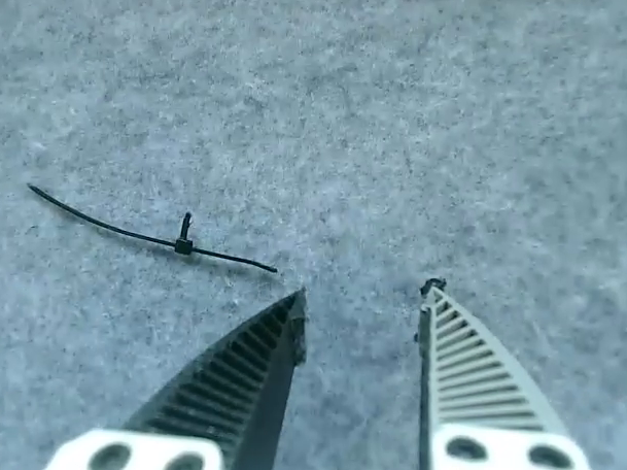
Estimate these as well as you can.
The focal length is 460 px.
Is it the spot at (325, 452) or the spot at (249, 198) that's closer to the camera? spot at (325, 452)
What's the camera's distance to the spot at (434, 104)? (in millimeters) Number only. 153
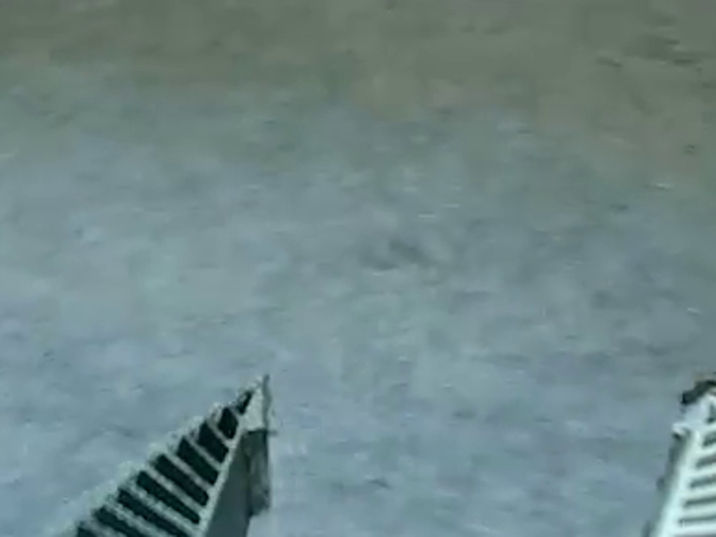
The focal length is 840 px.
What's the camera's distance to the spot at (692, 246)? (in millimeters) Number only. 305
